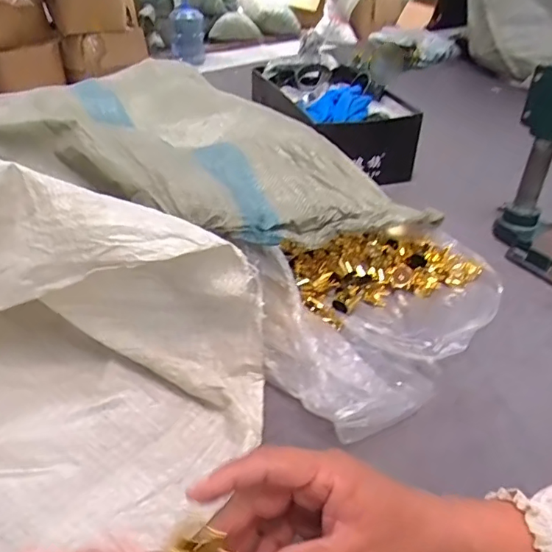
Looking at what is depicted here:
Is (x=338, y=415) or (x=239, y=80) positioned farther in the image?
(x=239, y=80)

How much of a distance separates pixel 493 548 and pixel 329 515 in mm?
90

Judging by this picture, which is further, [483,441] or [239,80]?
[239,80]

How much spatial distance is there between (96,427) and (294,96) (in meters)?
0.677

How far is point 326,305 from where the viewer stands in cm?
58.5

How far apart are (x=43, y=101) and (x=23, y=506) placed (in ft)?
2.042

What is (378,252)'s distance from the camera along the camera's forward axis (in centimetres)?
64.8

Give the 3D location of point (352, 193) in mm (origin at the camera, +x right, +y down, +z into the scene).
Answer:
(96, -104, 642)

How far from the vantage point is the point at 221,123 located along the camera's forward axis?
2.556ft

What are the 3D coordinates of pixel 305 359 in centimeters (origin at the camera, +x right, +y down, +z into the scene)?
(2.6, 7.5, 45.8)

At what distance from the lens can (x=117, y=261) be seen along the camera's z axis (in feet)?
1.368

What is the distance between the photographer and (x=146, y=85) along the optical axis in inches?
35.52

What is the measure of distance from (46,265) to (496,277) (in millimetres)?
502

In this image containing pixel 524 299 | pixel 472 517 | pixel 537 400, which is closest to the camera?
pixel 472 517

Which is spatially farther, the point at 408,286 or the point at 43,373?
the point at 408,286

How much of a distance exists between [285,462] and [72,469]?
0.232m

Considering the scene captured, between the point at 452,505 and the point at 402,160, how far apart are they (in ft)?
2.112

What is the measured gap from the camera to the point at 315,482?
0.267 metres

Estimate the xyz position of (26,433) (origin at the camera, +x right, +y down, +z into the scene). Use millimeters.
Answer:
(-214, 135, 436)

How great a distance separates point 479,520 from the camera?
0.923 feet

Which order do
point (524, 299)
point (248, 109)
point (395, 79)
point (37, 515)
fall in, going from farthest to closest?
point (395, 79) → point (248, 109) → point (524, 299) → point (37, 515)

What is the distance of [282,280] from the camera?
47.8 centimetres

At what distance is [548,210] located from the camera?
77.8 cm
